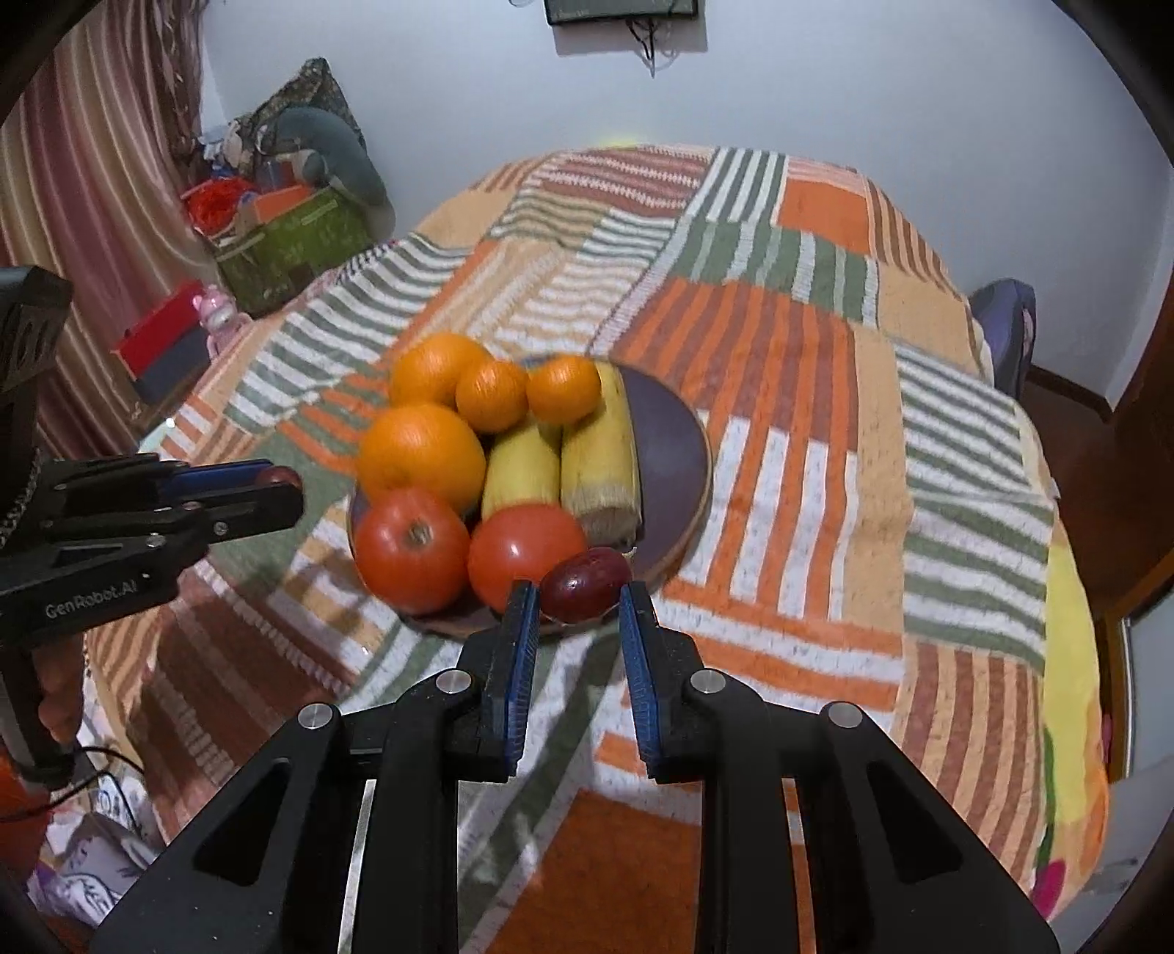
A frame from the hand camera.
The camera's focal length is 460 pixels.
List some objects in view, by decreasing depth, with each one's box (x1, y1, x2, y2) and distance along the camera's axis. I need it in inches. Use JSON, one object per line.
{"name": "green bag", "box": [215, 189, 372, 316], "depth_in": 44.2}
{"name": "pink plush toy", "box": [193, 285, 252, 360], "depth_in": 27.8}
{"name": "orange fruit", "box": [388, 332, 492, 407], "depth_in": 8.8}
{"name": "dark round plate", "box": [348, 364, 712, 638], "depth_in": 8.8}
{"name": "yellow corn cob", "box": [481, 417, 561, 520], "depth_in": 8.1}
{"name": "orange fruit", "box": [456, 360, 528, 434], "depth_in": 8.1}
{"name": "orange fruit", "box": [527, 356, 602, 425], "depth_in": 7.7}
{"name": "orange fruit", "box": [355, 404, 486, 514], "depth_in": 7.5}
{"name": "yellow corn cob", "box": [561, 362, 641, 546], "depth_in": 7.3}
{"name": "red tomato", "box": [353, 487, 470, 615], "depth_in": 6.2}
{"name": "red tomato", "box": [468, 503, 588, 613], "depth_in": 6.2}

